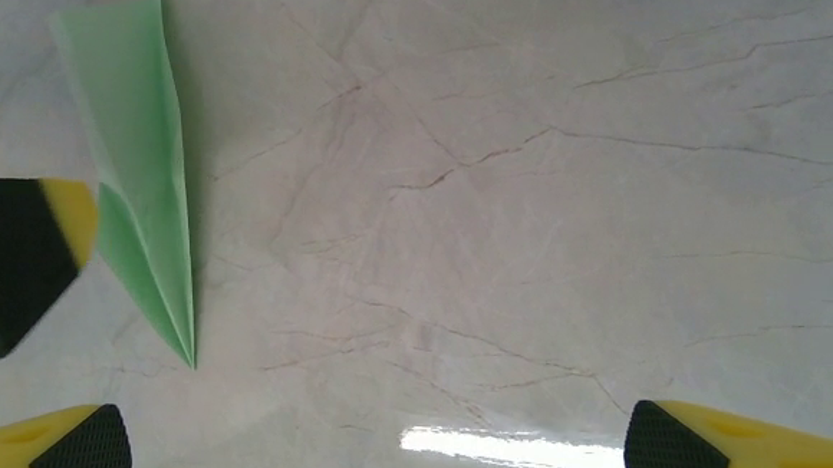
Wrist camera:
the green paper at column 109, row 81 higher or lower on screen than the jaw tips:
Higher
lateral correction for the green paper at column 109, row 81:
Left
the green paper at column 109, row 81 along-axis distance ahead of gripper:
26.0 cm
